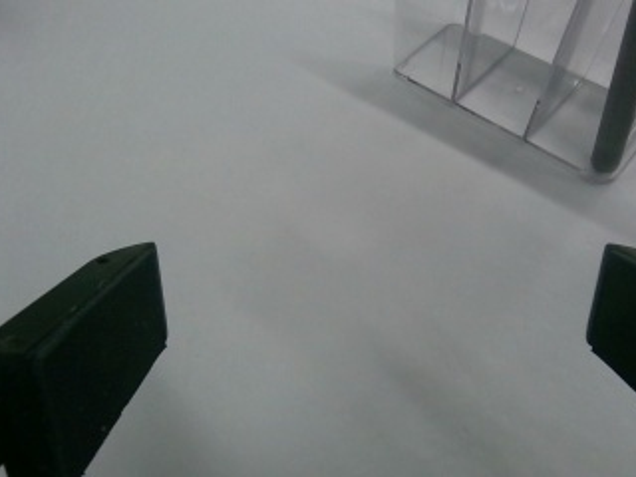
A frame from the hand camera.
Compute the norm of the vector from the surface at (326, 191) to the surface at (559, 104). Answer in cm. 10.9
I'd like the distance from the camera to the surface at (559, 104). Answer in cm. 18.3
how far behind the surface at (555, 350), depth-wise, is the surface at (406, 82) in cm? 7.9
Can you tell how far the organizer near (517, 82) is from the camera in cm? 20.1
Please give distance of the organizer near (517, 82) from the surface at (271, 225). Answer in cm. 13.5
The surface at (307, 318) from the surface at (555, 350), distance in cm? 9.5
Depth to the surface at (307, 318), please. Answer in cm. 17.6
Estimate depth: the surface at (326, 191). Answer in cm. 20.7
